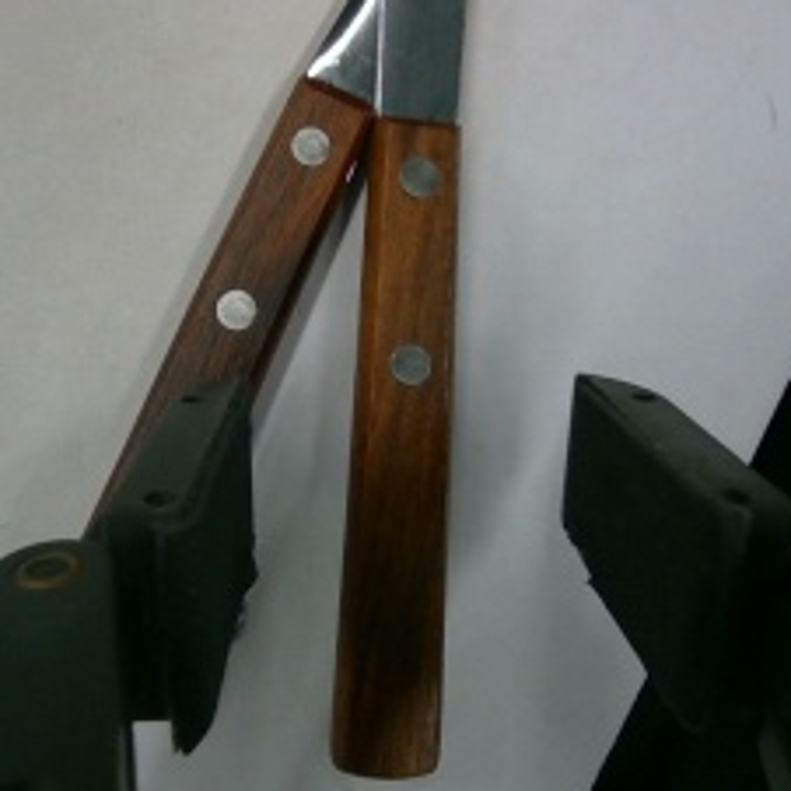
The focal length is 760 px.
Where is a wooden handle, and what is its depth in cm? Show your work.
Pixel: (390, 670)
Opposite edges: (354, 447), (448, 450)
Apparent span = √((448 − 354)² + (450 − 447)²) = 94 px
True span ≈ 1.4 cm
Depth = focal length × true span ÷ apparent span = 760 × 1.4 ÷ 94 = 11.3 cm
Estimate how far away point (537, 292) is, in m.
0.124
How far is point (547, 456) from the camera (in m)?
0.123
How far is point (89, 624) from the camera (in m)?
0.058
